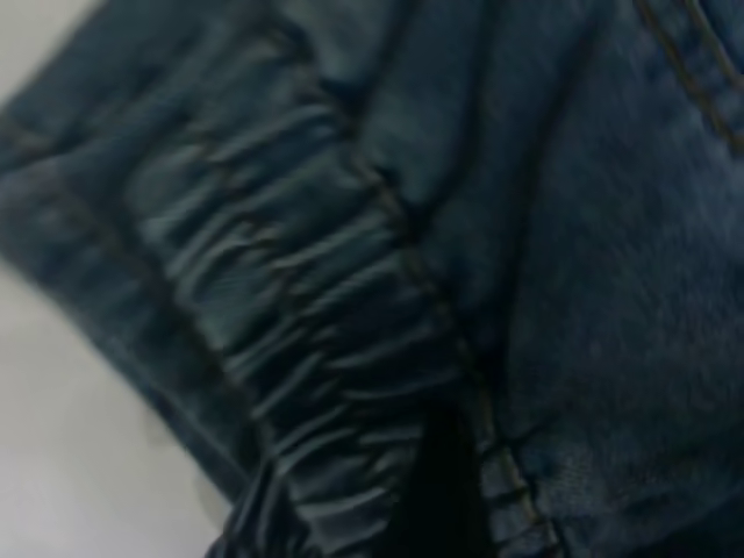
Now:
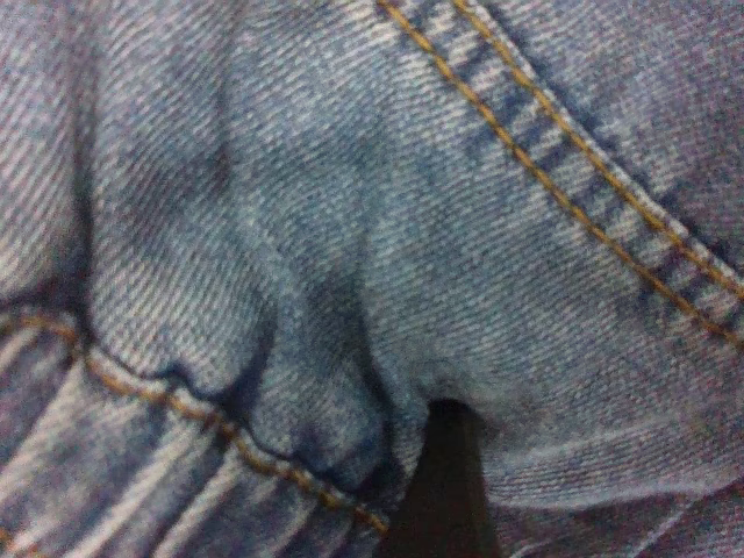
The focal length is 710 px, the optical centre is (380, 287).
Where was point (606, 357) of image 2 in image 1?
out of view
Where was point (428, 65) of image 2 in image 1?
out of view
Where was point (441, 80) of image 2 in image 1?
out of view
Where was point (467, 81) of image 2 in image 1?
out of view
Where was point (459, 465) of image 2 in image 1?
on the gripper
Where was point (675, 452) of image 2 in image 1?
out of view
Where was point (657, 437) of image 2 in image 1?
out of view
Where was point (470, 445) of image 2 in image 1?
on the gripper
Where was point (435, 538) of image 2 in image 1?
on the gripper
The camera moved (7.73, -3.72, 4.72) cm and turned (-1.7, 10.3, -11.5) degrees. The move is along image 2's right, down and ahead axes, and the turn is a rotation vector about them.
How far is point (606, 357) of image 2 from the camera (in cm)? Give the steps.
In image 1: out of view, so can't triangulate
Depth by eye ~ 12.0 cm
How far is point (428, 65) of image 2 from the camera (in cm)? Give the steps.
In image 1: out of view, so can't triangulate
Depth by eye ~ 11.5 cm
